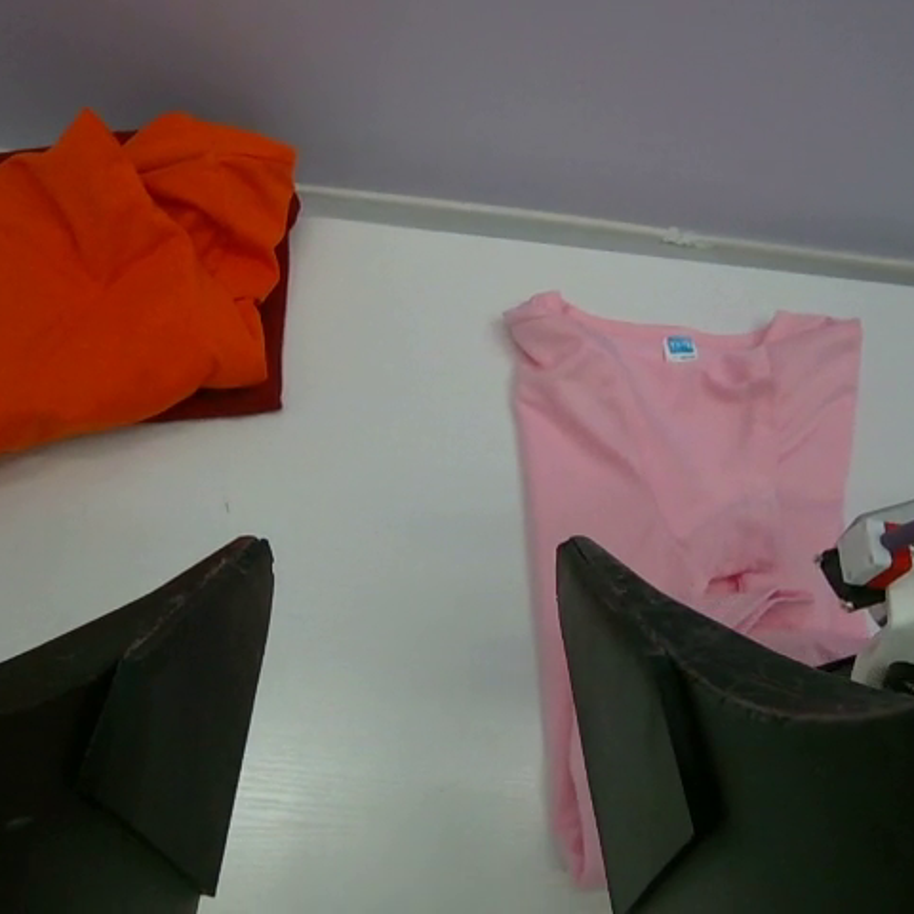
(1) To drag the small blue-and-white label located at (678, 347) away from the centre of the photo, which way should it be pulled, right or left?
(A) left (B) right
Solution: B
(2) If the image centre were the origin and the x-axis pointed right, would the small blue-and-white label located at (678, 347)'s x value be positive or negative?
(A) negative (B) positive
Solution: B
